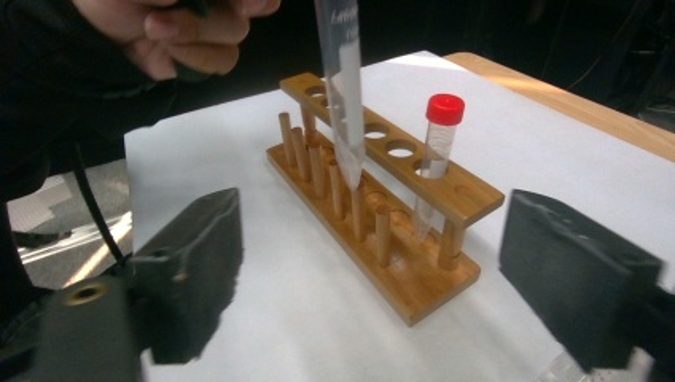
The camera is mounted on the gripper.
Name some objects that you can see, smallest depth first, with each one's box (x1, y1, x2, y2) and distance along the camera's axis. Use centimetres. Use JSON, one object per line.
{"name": "red-capped test tube", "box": [414, 94, 465, 242], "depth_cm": 19.5}
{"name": "wooden test tube rack", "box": [267, 73, 505, 326], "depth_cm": 28.8}

